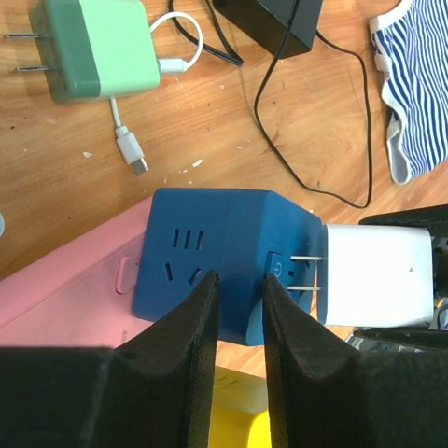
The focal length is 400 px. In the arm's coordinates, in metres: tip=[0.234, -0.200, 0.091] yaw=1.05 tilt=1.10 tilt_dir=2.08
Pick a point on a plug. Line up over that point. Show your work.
Plug: pixel (99, 63)
Spot straight below the gripper: (240, 278)
Gap right in the image ≈ -0.029 m
Gap up in the image ≈ 0.087 m
Image right, in the arm's axes = (cos(yaw), sin(yaw)) = (cos(1.05), sin(1.05)) = (0.498, 0.867)
Image up, in the arm's axes = (-sin(yaw), cos(yaw)) = (-0.867, 0.498)
Move = gap right * image right + gap up * image up = -0.029 * (0.498, 0.867) + 0.087 * (-0.867, 0.498) = (-0.090, 0.018) m
Goal = tip + move = (0.234, -0.200) + (-0.090, 0.018) = (0.144, -0.182) m
Distance to move = sqrt((-0.090)^2 + 0.018^2) = 0.092 m
Lined up to begin with (within 0.02 m)? 0.092 >= 0.02, so no
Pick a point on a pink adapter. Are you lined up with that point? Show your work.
Pink adapter: pixel (61, 303)
Spot straight below the gripper: (240, 278)
Gap right in the image ≈ -0.046 m
Gap up in the image ≈ -0.011 m
Image right, in the arm's axes = (cos(yaw), sin(yaw)) = (cos(1.05), sin(1.05)) = (0.498, 0.867)
Image up, in the arm's axes = (-sin(yaw), cos(yaw)) = (-0.867, 0.498)
Move = gap right * image right + gap up * image up = -0.046 * (0.498, 0.867) + (-0.011) * (-0.867, 0.498) = (-0.013, -0.045) m
Goal = tip + move = (0.234, -0.200) + (-0.013, -0.045) = (0.221, -0.245) m
Distance to move = sqrt((-0.013)^2 + (-0.045)^2) = 0.047 m
Lined up (within 0.02 m)? 0.047 >= 0.02, so no
